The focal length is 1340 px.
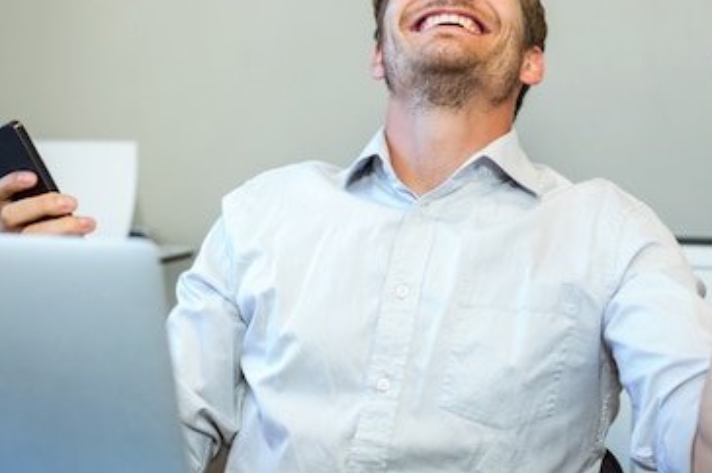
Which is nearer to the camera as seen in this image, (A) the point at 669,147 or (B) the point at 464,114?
(B) the point at 464,114

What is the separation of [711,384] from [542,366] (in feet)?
1.07

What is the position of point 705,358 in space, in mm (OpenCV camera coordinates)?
(387, 135, 1501)

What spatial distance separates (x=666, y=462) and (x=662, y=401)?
0.24ft

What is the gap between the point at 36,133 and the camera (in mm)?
3260

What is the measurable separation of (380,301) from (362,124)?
1470 mm

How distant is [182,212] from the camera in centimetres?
322

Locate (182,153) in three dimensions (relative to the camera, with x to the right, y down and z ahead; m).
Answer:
(-0.42, -0.20, 3.22)

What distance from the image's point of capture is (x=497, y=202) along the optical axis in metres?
1.78

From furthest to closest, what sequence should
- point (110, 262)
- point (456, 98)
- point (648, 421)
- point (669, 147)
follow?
point (669, 147) > point (456, 98) > point (648, 421) > point (110, 262)

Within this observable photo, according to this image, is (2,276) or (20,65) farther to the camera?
(20,65)

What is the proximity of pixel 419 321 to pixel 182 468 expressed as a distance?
2.70 ft

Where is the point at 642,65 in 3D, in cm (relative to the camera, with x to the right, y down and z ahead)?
(64, -38, 301)

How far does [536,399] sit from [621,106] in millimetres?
1506

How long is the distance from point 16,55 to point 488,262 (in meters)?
1.94

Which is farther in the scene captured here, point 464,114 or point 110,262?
point 464,114

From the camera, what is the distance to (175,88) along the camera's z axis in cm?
322

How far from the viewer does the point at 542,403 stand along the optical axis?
1646mm

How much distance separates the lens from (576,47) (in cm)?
302

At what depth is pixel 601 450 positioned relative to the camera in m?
1.70

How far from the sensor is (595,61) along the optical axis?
302cm

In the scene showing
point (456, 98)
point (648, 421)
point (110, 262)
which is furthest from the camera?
point (456, 98)

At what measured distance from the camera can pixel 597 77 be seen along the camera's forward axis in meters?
3.02
